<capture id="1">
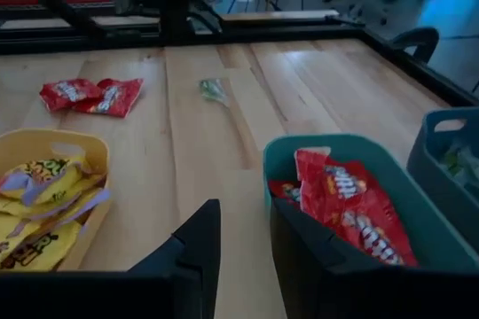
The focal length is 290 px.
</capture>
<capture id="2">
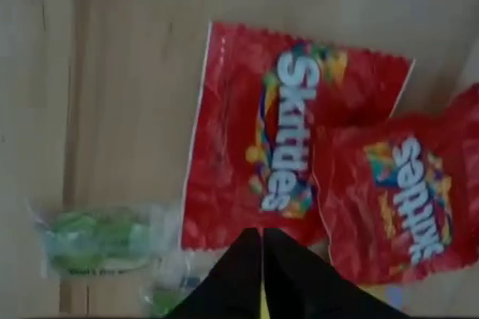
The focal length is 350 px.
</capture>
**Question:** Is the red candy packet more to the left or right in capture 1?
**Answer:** right

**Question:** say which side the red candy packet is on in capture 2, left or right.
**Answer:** right

